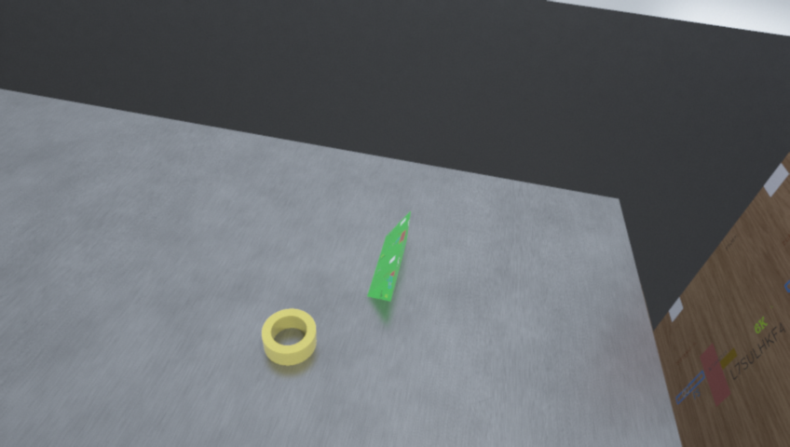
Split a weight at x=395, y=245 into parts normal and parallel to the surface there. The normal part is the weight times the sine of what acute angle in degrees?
29 degrees
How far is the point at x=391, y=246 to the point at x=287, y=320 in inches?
5 inches
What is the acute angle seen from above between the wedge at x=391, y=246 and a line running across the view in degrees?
79 degrees
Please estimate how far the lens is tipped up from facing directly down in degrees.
48 degrees
